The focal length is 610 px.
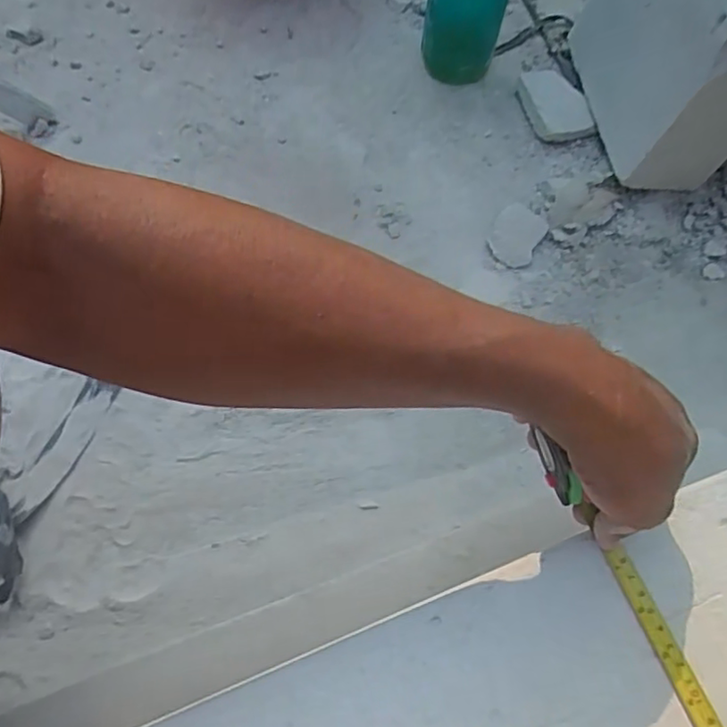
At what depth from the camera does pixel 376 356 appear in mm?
255

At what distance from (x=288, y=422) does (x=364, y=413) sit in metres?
0.078

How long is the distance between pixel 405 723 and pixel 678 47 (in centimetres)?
69.1

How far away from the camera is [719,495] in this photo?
385mm

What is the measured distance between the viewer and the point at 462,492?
585mm

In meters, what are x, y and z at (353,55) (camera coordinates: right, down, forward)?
(-0.014, -0.410, 0.812)

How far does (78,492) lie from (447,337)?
0.462 m

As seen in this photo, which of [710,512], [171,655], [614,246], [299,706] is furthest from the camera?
[614,246]

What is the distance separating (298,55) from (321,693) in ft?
2.466

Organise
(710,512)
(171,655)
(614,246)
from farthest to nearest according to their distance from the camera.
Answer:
(614,246)
(171,655)
(710,512)

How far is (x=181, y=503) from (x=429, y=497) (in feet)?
0.769

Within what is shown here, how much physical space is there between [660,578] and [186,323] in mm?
314

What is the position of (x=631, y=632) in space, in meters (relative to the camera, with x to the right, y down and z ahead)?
(0.155, 0.155, 0.351)

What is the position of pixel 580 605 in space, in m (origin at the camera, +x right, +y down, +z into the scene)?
(0.127, 0.141, 0.355)

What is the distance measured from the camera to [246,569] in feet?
1.791

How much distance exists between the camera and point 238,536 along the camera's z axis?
56.1 cm

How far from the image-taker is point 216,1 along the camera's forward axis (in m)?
0.880

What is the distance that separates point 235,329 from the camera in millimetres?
239

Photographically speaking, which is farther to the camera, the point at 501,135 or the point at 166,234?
the point at 501,135

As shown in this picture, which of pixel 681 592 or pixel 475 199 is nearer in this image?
pixel 681 592

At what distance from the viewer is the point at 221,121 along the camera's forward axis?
798 mm

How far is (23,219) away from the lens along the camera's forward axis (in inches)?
8.04
